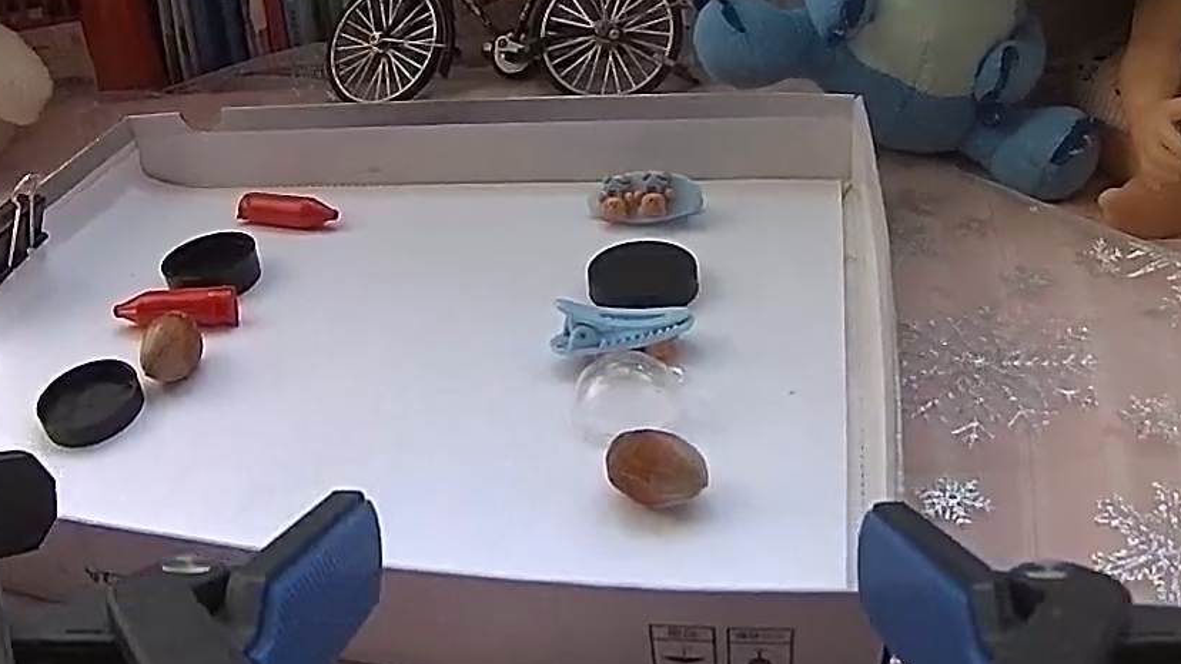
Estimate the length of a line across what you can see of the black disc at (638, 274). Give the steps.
True size ≈ 3.3 cm
Edges: (588, 274), (698, 274)
Size in the image = 698 − 588 = 110 px
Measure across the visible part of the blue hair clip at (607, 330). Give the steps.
True size ≈ 3.3 cm
Edges: (563, 327), (684, 336)
Size in the image = √((684 − 563)² + (336 − 327)²) = 121 px
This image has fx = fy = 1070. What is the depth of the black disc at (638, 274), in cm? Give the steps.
Distance = focal length × true size / size in the image = 1070 × 3.3 / 110 = 32.1 cm
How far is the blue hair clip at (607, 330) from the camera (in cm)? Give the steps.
Distance = focal length × true size / size in the image = 1070 × 3.3 / 121 = 29.2 cm
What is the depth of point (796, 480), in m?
0.248
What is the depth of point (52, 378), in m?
0.304
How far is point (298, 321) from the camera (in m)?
0.326
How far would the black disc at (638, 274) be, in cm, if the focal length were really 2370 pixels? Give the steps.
Distance = focal length × true size / size in the image = 2370 × 3.3 / 110 = 71.1 cm
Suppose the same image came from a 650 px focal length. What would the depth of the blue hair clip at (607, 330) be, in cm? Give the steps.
Distance = focal length × true size / size in the image = 650 × 3.3 / 121 = 17.7 cm
